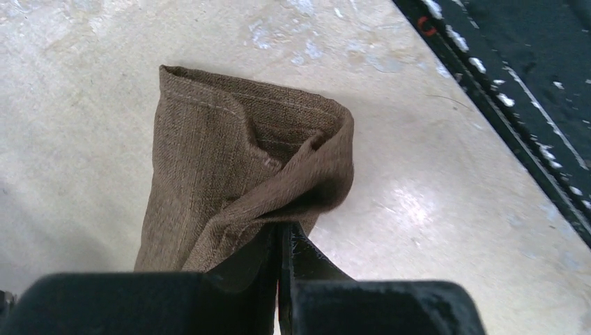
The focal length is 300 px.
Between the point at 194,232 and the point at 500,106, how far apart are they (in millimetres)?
166

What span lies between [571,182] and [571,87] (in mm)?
45

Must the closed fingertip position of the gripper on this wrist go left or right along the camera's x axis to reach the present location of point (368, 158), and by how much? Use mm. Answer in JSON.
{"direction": "right", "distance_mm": 42}

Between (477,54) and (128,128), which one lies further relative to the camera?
(128,128)

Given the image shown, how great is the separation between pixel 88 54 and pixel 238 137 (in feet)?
0.285

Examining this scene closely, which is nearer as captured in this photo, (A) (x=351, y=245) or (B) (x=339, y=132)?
(B) (x=339, y=132)

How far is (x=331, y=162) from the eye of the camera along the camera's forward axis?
14.1cm

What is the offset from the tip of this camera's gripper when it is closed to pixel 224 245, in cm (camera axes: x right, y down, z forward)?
(-3.1, 1.3, 0.4)

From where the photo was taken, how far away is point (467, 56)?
0.132 metres

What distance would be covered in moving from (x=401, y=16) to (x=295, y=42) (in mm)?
49

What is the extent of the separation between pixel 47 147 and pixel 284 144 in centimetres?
13.4

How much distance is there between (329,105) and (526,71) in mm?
88

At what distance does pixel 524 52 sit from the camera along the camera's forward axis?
128mm

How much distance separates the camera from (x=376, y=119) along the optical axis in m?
0.145

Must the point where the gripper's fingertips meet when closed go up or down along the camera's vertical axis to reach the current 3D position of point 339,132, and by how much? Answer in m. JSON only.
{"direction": "up", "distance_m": 0.043}

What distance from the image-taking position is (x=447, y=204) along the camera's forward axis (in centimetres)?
15.3

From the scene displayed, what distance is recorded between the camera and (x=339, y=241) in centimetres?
16.4

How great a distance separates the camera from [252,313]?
0.174 feet

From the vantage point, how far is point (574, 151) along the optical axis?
137 millimetres

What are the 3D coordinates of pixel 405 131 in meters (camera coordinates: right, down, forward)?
(0.051, -0.019, 0.145)

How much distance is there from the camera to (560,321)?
16.4cm

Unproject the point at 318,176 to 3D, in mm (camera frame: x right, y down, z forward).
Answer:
(9, 3, 142)

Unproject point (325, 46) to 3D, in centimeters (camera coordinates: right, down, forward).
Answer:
(1.2, -5.7, 13.9)

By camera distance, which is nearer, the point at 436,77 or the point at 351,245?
the point at 436,77

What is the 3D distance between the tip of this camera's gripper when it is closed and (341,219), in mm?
33
